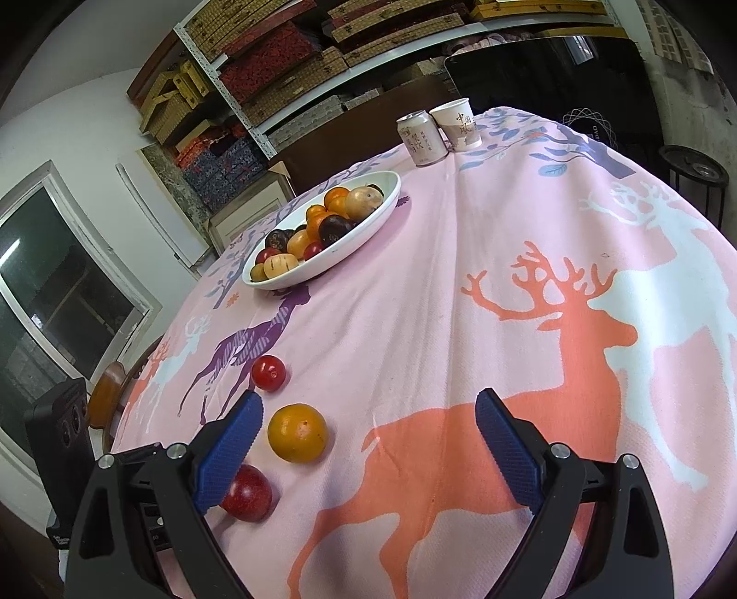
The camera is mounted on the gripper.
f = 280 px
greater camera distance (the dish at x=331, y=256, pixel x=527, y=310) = dish at x=331, y=256
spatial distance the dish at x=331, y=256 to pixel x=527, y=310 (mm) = 193
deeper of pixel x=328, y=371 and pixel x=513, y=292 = pixel x=328, y=371
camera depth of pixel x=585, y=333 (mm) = 123
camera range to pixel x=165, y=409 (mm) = 305
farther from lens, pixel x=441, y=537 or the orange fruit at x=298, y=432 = orange fruit at x=298, y=432
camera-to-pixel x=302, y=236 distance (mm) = 348
